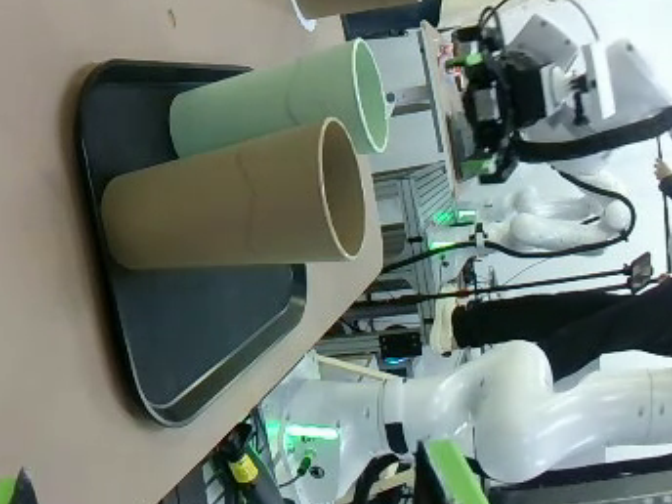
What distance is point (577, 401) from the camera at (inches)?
Maybe 35.0 in.

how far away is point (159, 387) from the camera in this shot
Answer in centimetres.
48.3 cm from the camera.

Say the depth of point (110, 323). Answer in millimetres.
I'd say 443 mm.

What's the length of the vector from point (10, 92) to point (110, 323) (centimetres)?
It's about 16.2 cm.

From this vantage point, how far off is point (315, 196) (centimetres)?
Approximately 38.4 cm.

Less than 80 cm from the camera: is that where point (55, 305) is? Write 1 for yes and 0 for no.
1

